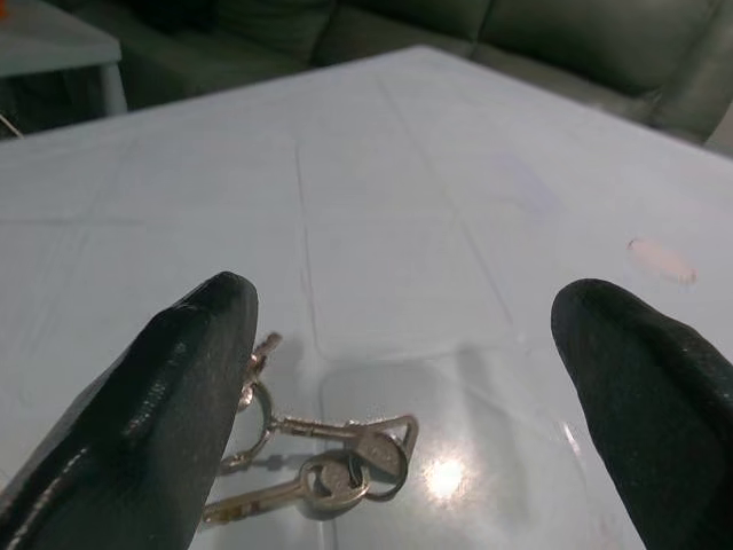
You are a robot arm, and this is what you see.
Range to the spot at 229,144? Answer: 34.2 centimeters.
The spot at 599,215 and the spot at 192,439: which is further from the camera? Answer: The spot at 599,215.
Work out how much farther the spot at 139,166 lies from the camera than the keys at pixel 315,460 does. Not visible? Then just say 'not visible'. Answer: 12.3 centimeters.
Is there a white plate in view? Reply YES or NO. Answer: NO.
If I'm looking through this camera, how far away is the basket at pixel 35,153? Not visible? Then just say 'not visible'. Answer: not visible
